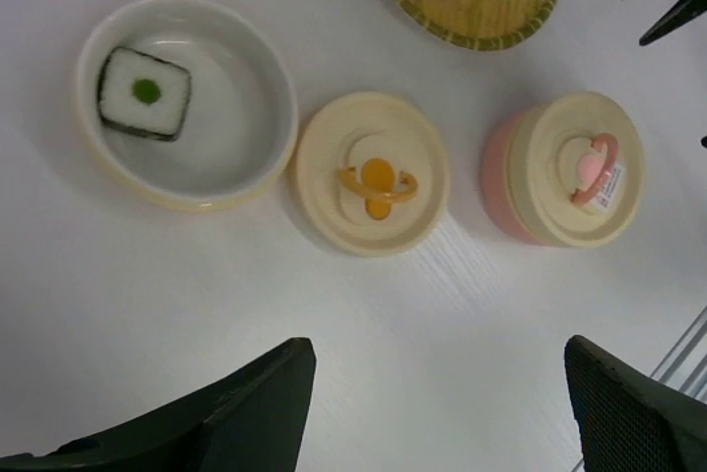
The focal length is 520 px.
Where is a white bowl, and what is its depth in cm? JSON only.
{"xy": [233, 148], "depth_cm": 32.9}
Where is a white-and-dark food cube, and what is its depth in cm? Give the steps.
Pixel: (145, 90)
Endpoints: (131, 133), (154, 58)
Apparent size = sqrt((154 - 131)^2 + (133 - 58)^2) = 78 px
Physical size ≈ 4.3 cm
Depth = focal length * physical size / apparent size = 520 * 4.3 / 78 = 28.7 cm
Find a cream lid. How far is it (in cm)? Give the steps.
Pixel: (373, 182)
Endpoints: (372, 92), (372, 255)
Apparent size = 255 - 92 = 163 px
Physical size ≈ 11.3 cm
Depth = focal length * physical size / apparent size = 520 * 11.3 / 163 = 36.0 cm
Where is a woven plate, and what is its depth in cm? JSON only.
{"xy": [479, 6], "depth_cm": 39.8}
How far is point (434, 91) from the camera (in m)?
0.400
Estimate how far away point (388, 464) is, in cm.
40.6
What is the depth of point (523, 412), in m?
0.461
